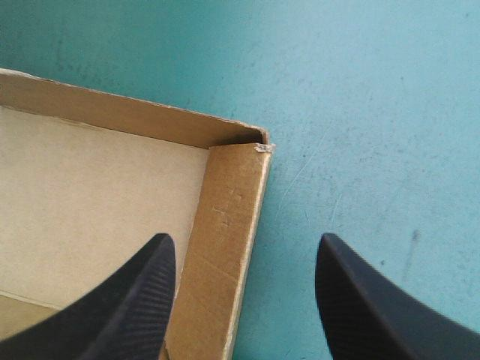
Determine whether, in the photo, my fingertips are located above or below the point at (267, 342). The fingertips appear above the point at (267, 342) in the photo.
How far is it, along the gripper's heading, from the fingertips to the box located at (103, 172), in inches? I'd say 9.0 in.
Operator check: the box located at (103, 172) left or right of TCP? Left, no doubt.
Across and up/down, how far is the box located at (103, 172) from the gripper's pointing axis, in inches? You'd move 5.2 in to the left and 2.5 in down.
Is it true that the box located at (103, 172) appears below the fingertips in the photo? No.
